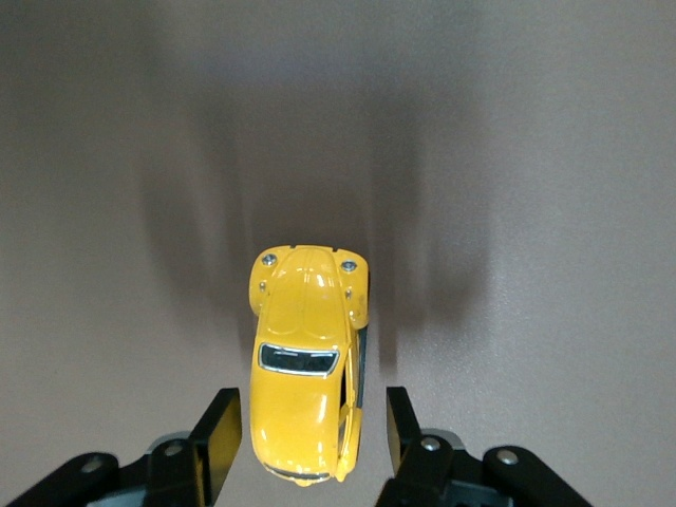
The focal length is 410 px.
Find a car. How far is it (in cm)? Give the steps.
Position in the image: (308, 290)
Endpoints: (308, 245), (308, 485)
Span in the image = 485 - 245 = 240 px
Actual span ~ 8.7 cm
Depth = focal length * actual span / span in the image = 410 * 8.7 / 240 = 14.9 cm
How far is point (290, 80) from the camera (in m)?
0.159
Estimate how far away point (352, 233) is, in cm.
16.8
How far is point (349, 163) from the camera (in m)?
0.163
